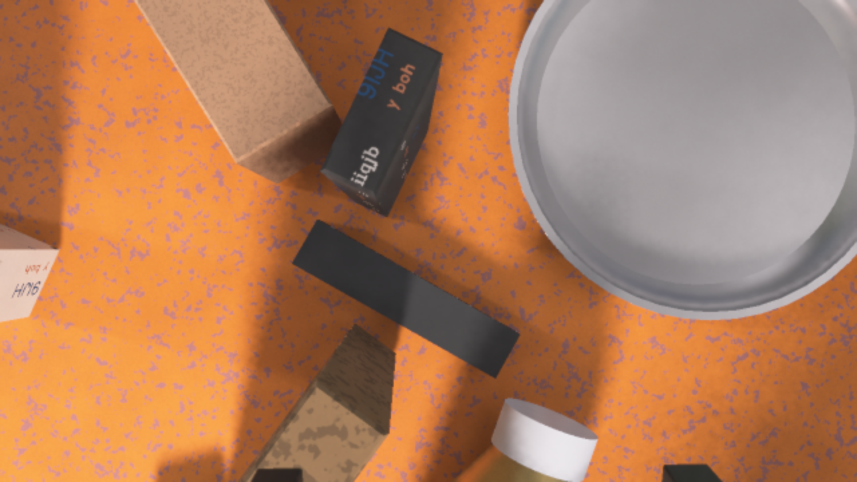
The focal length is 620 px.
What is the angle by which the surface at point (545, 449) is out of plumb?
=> 78°
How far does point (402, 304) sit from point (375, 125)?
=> 91 mm
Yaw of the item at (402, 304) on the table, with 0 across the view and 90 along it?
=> 30°
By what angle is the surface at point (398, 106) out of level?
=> 0°
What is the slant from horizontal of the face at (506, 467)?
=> 52°
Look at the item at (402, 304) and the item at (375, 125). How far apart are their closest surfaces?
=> 11 mm
